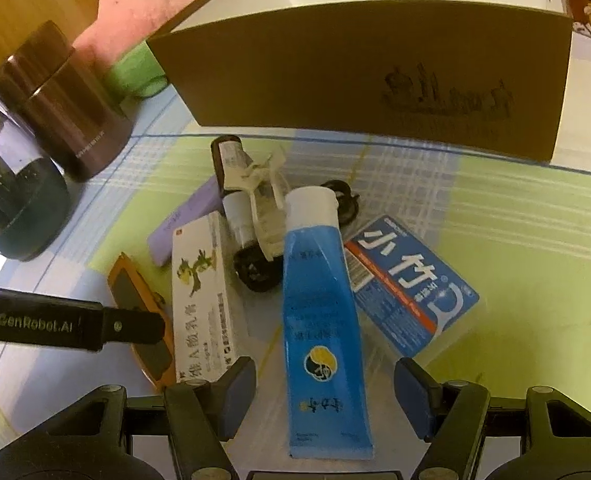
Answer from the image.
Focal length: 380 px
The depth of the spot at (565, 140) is 24 centimeters.
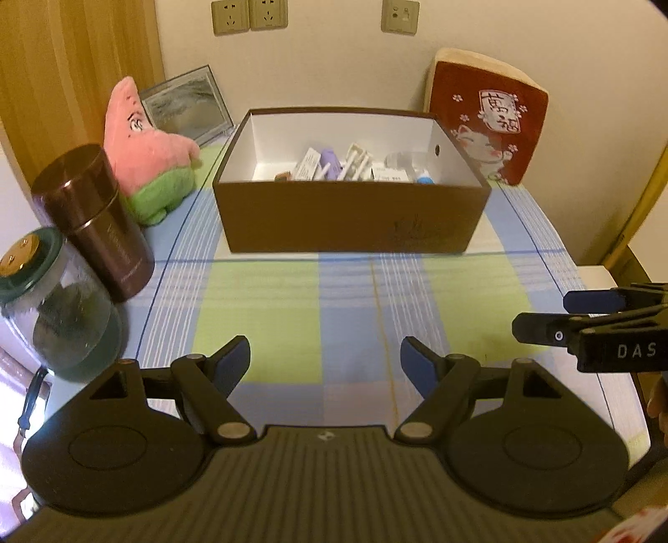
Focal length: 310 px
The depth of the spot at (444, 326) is 35 centimeters.
